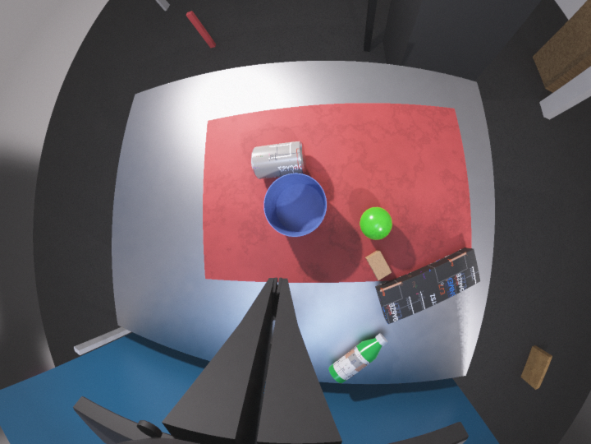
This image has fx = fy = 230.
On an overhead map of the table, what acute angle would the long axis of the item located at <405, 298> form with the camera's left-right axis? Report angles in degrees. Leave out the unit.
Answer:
20
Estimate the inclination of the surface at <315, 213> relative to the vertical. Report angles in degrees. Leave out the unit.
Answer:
90
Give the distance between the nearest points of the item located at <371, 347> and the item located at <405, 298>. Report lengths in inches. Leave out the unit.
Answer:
1.3
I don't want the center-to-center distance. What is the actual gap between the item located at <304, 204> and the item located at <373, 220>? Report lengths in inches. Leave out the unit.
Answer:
3.0
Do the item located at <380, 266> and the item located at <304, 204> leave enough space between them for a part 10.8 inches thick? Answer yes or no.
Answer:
no
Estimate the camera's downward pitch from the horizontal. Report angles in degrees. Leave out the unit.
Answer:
81
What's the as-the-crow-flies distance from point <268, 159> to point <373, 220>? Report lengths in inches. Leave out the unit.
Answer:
9.7
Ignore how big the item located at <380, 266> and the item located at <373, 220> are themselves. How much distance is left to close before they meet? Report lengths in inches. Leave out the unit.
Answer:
1.0
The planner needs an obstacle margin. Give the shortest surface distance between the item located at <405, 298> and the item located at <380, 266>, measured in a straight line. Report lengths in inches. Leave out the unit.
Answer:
0.6
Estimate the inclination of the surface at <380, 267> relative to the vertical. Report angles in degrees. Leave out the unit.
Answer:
90
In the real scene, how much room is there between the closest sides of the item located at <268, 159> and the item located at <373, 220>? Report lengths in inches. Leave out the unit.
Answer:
6.0
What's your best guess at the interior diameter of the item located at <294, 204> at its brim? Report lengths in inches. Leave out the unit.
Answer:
4.9
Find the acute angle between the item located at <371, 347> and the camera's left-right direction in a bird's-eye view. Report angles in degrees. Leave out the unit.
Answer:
45
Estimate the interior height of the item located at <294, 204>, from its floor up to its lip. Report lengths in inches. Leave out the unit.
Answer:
2.8
